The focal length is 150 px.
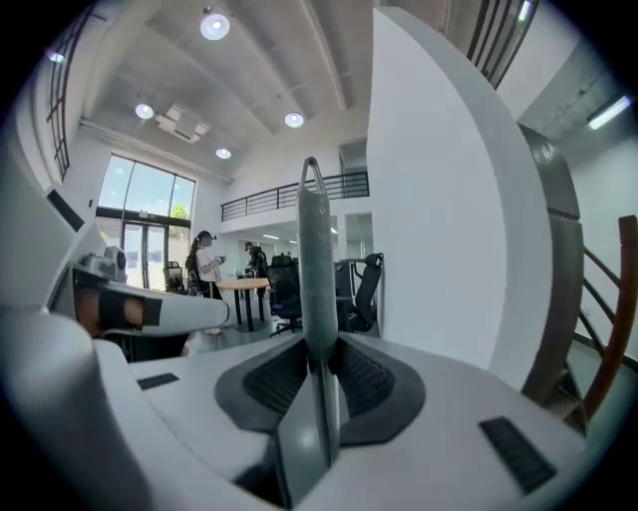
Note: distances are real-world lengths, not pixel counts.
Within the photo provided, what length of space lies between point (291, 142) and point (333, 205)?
341.9 cm

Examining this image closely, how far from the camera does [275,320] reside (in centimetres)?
265.5

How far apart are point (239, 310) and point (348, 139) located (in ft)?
19.76

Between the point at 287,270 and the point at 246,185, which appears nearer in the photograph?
the point at 287,270

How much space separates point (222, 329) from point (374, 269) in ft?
8.27

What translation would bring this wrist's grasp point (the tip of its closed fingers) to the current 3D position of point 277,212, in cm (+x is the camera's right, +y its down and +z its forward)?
(-153.6, -178.7, 506.3)

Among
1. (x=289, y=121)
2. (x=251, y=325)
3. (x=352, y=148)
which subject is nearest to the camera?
(x=251, y=325)

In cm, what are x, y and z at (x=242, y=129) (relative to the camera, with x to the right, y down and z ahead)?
(-308.0, -519.4, 445.2)

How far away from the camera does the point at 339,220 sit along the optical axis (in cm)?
447.8

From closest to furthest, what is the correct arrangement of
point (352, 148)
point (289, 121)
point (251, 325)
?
1. point (251, 325)
2. point (289, 121)
3. point (352, 148)

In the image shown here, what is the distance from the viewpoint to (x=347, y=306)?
54.81 inches

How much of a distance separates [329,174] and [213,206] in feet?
17.55

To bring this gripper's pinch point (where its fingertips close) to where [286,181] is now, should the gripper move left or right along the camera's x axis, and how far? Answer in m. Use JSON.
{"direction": "left", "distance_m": 1.272}

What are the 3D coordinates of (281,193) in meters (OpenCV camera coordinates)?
(-1.455, -2.514, 5.268)

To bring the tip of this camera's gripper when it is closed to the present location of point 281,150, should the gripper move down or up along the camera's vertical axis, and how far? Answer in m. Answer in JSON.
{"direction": "up", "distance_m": 4.515}

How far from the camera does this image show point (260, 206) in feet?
18.48

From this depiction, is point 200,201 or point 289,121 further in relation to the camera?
point 200,201

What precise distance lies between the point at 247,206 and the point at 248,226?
0.99 meters

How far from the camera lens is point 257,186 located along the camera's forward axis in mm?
5663

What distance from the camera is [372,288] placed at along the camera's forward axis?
1462mm

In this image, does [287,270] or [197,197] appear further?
[197,197]

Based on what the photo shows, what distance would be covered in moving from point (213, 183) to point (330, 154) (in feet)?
17.80

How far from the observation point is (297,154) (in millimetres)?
5024

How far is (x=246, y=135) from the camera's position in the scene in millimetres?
4831

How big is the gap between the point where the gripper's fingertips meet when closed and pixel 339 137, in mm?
6288

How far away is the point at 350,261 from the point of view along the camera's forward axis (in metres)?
2.64

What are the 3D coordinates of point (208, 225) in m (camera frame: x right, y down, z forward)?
(-4.940, -1.558, 5.686)
